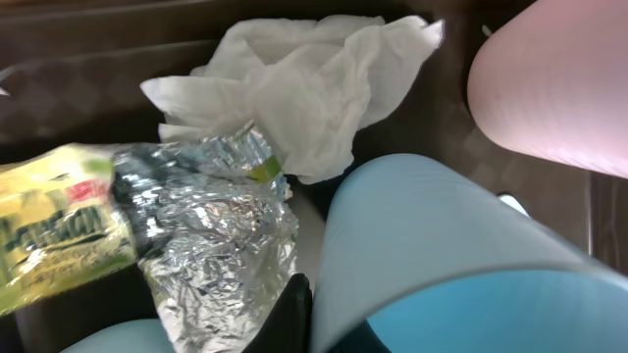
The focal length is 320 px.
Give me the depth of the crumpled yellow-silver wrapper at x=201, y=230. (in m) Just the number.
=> 0.115
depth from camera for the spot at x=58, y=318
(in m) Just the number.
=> 0.141
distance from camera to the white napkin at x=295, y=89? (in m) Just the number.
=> 0.115
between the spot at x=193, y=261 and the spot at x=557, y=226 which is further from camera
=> spot at x=557, y=226
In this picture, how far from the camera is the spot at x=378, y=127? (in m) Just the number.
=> 0.142
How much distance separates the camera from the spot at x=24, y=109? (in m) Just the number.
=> 0.126
